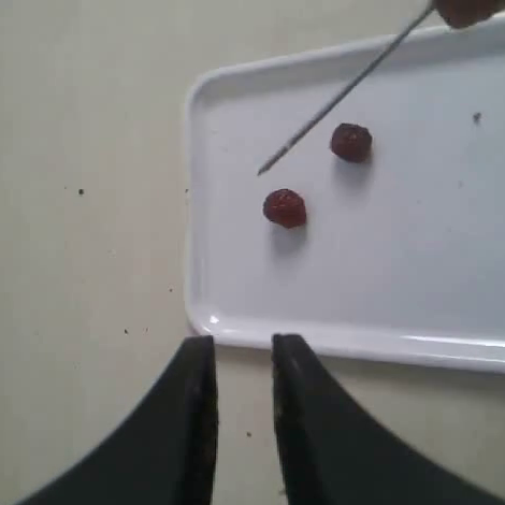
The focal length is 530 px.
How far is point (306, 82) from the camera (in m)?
0.35
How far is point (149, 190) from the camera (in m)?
0.41
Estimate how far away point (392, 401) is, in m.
0.32
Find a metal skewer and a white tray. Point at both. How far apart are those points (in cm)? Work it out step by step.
Metal skewer: at (347, 88), depth: about 34.1 cm
White tray: at (435, 257), depth: about 31.6 cm
Offset in the image plane: about 11.7 cm
Depth offset = 34.1 - 31.6 = 2.5 cm
Straight-line distance = sqrt(offset in the image plane^2 + depth offset^2) = sqrt(11.7^2 + 2.5^2) = 12.0 cm
